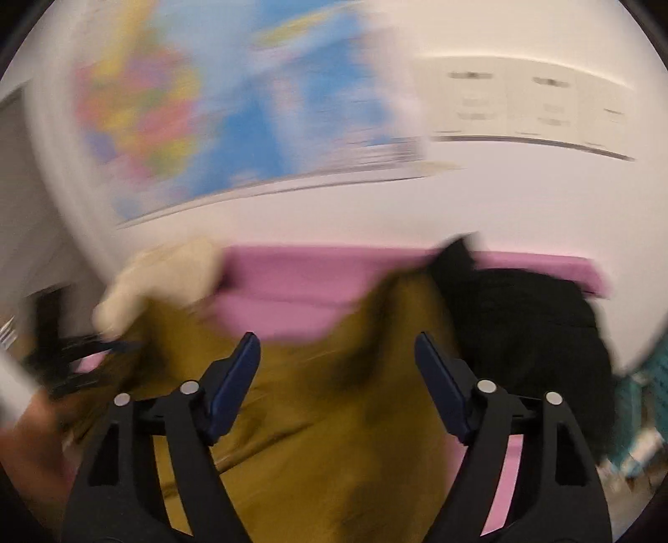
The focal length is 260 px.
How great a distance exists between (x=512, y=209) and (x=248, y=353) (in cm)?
34.6

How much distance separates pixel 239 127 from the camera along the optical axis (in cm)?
33.5

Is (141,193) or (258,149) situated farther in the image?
(141,193)

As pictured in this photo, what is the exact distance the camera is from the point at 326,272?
16.66 inches

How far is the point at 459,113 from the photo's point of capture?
229 millimetres

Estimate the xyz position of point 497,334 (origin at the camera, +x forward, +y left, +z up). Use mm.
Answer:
(202, -150, -58)

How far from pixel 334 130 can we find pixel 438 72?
0.15m

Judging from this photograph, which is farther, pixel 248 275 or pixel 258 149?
pixel 248 275

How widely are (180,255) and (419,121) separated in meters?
0.47

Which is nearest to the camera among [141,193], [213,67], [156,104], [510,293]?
[510,293]

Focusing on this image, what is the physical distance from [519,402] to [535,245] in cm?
33.2

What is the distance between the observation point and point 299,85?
0.27 m

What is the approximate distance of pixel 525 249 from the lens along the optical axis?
30.0cm

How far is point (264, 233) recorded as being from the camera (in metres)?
0.48

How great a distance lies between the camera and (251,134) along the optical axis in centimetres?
33.9

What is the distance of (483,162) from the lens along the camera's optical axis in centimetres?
25.7

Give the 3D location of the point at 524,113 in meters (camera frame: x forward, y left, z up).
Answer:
(0.191, -0.214, 0.179)

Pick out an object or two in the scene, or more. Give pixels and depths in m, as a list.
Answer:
- black garment [530, 326]: 0.192 m
